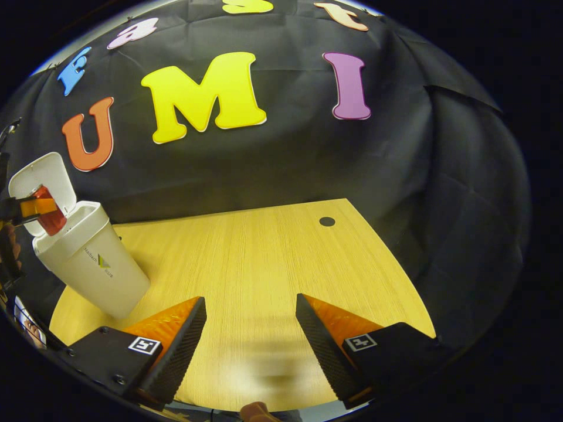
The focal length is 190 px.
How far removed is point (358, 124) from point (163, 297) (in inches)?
32.63

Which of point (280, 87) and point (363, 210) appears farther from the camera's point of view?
point (363, 210)

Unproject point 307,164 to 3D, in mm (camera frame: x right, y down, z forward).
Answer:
(91, -177, 616)

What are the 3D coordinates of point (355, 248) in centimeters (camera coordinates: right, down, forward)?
(21.7, 12.0, 50.9)

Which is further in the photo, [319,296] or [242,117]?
[242,117]

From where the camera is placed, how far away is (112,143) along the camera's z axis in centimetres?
42.1

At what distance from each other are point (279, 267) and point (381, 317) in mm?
299

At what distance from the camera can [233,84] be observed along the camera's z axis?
424 mm

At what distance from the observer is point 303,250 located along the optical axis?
1.704 ft

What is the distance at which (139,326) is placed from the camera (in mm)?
70

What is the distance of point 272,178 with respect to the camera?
0.631 m

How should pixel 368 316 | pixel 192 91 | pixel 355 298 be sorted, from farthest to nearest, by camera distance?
pixel 192 91 → pixel 355 298 → pixel 368 316

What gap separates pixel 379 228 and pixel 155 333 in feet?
2.984

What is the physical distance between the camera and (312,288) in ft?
1.322

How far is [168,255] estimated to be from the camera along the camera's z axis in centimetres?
49.9

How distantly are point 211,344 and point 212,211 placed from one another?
0.528 metres

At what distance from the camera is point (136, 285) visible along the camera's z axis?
341 mm
